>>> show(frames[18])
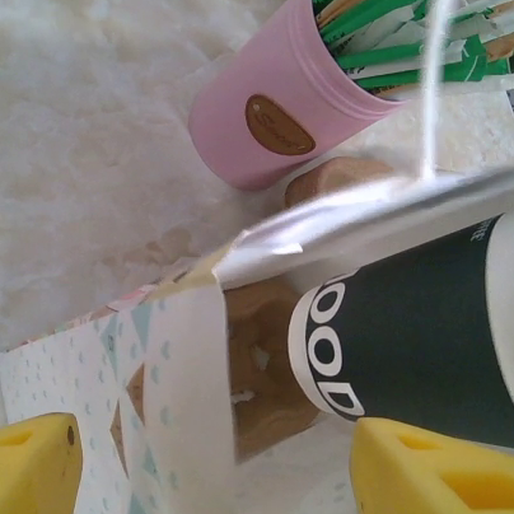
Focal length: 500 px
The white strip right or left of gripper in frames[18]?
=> right
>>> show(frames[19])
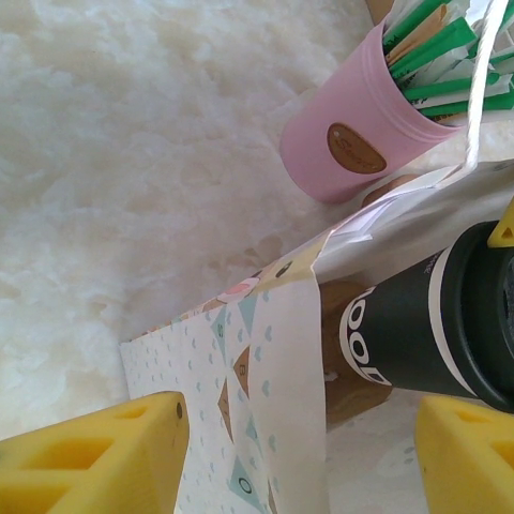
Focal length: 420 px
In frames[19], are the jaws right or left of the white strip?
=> left
